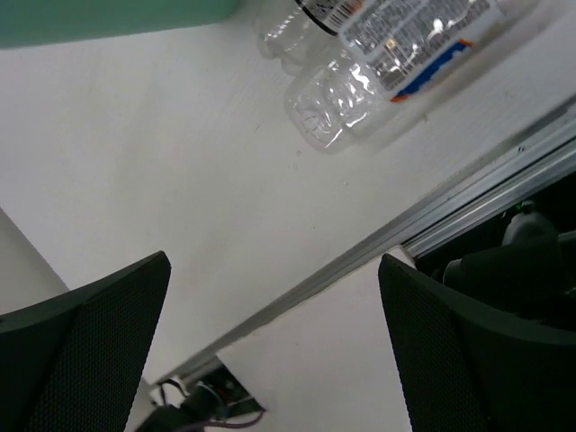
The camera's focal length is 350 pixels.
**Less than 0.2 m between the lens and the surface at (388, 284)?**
yes

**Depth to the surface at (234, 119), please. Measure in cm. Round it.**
37

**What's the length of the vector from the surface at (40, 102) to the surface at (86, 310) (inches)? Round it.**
24

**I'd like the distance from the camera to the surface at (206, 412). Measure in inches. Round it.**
24

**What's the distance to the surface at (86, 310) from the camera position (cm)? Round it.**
9

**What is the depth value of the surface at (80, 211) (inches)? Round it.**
25

